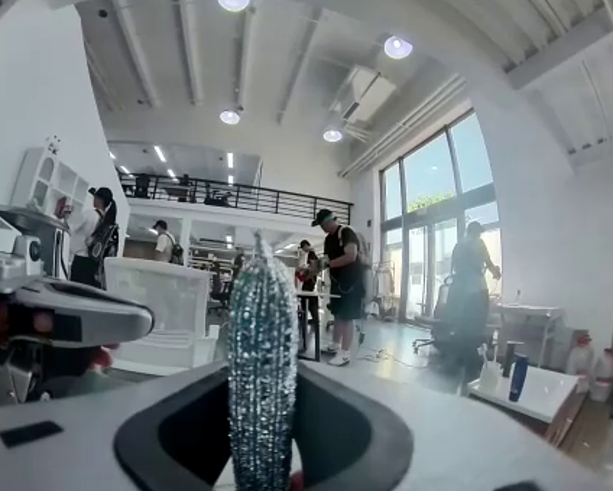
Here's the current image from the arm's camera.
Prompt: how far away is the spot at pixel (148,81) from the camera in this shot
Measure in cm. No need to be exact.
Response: 377 cm

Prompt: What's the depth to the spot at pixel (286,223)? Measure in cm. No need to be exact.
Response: 616 cm

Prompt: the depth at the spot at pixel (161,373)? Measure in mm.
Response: 701 mm

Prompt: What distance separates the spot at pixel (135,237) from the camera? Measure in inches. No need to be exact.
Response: 204 in

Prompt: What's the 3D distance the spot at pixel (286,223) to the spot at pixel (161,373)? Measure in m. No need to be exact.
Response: 5.59 m

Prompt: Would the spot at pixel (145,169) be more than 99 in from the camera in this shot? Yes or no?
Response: yes

